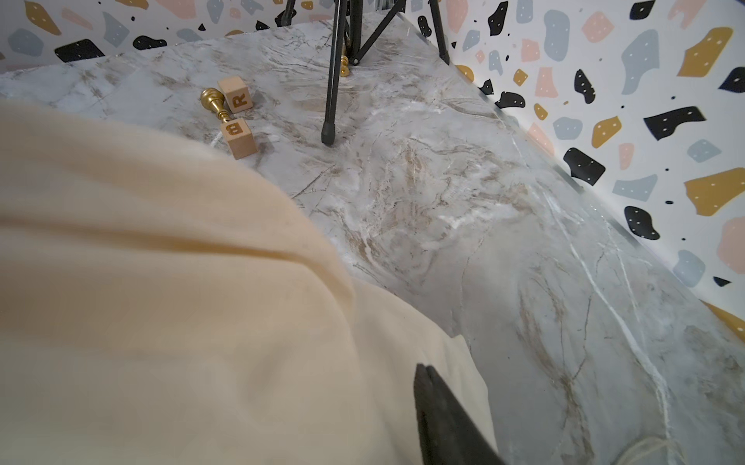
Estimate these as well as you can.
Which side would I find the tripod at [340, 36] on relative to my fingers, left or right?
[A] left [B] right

[A]

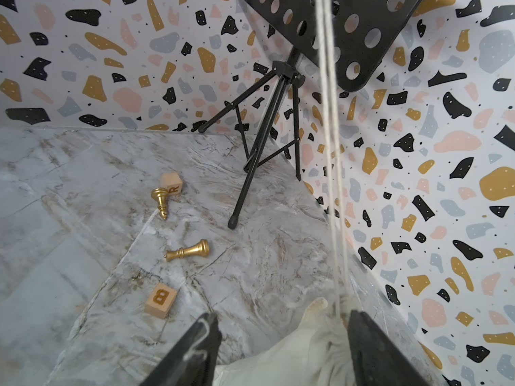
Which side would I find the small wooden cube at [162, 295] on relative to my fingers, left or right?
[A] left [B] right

[A]

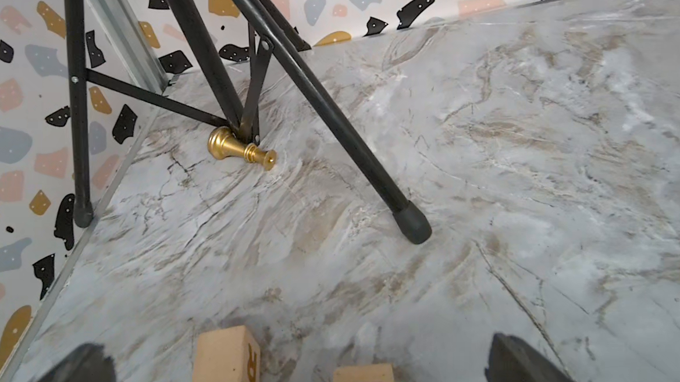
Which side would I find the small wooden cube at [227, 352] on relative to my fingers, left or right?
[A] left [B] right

[A]

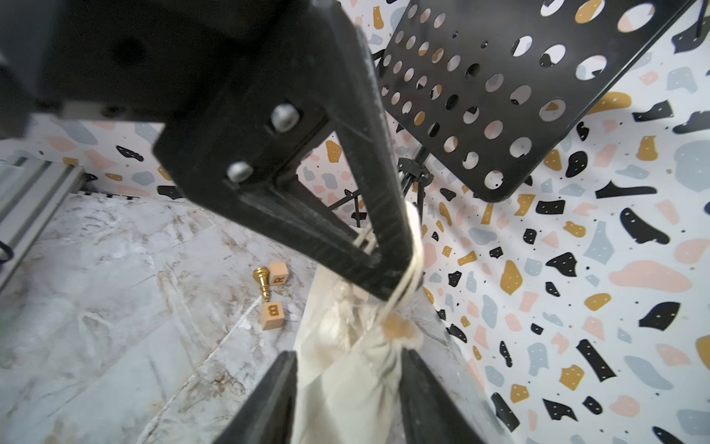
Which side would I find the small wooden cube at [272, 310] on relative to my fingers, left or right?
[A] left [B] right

[A]

